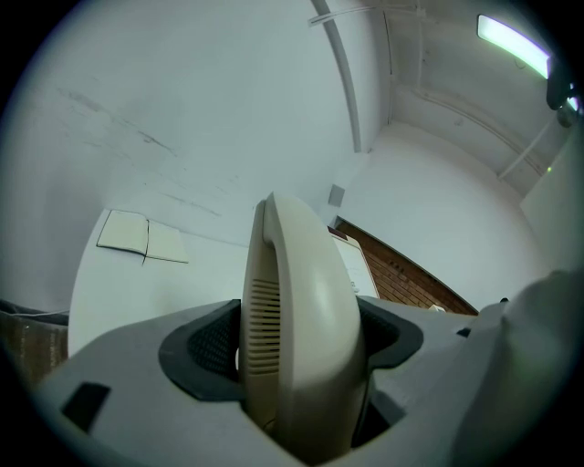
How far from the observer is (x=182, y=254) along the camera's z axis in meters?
0.42

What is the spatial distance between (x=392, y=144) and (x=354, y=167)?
0.74 m

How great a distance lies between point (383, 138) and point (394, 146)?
0.19 m

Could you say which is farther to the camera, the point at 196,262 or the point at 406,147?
the point at 406,147

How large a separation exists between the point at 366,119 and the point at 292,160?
1001 mm

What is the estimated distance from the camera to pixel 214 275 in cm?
48.1

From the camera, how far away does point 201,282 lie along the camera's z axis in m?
0.40

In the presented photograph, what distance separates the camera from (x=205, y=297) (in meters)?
0.36

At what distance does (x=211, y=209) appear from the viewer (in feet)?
1.99

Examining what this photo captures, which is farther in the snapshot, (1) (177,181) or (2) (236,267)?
(2) (236,267)

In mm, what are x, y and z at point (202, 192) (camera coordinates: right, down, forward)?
(-401, -176, 534)

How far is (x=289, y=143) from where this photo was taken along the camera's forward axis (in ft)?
2.39

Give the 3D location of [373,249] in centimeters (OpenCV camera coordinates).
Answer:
(88.8, 18.8, 138.1)

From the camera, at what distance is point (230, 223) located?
73.3 cm

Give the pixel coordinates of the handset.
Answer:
(300,310)

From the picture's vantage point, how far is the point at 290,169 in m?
0.85

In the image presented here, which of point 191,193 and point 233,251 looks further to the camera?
point 233,251

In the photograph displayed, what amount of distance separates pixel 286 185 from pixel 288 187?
27 millimetres
